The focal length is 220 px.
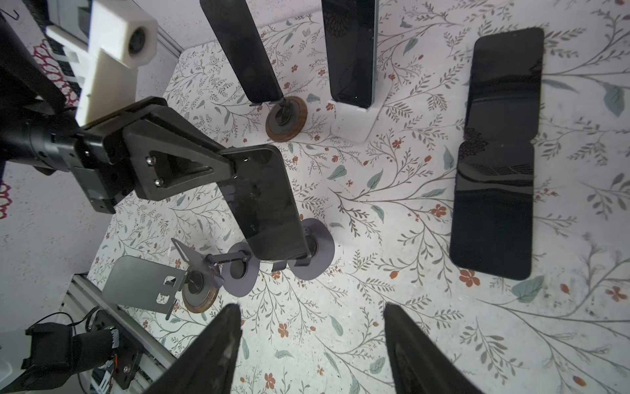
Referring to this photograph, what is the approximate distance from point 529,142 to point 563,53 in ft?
0.394

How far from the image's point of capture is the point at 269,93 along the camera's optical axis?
36.3 centimetres

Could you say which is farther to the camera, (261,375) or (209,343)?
(261,375)

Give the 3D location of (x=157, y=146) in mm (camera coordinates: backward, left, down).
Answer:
(-172, 122, -33)

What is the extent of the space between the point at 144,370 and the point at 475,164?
63.9 centimetres

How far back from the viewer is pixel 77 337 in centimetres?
41.3

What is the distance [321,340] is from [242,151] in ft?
0.834

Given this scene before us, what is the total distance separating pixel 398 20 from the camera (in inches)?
15.25

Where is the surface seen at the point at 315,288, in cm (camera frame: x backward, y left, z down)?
(-31.7, -0.4, 13.2)

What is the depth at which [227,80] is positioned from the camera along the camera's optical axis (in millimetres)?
569

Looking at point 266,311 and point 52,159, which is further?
point 266,311

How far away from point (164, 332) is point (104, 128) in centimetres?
41.7

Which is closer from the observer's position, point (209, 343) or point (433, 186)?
point (209, 343)

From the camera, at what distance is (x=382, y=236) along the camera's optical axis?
0.298m

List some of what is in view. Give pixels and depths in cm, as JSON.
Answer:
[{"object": "grey phone stand", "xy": [319, 252], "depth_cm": 32.9}, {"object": "black phone", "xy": [270, 205], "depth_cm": 21.6}]

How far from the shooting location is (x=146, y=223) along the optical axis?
548 millimetres

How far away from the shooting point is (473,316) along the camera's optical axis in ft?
0.771

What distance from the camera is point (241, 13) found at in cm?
28.5
